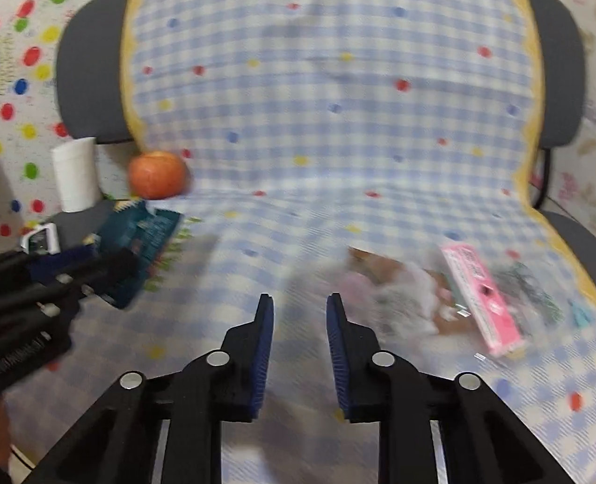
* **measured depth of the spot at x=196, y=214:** 31 cm.
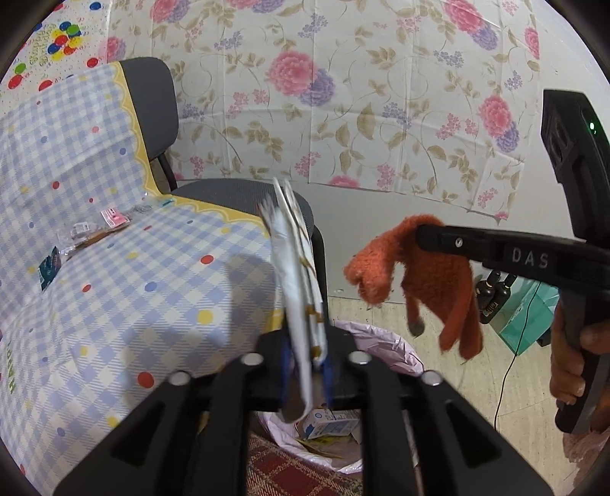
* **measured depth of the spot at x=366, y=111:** 43 cm.
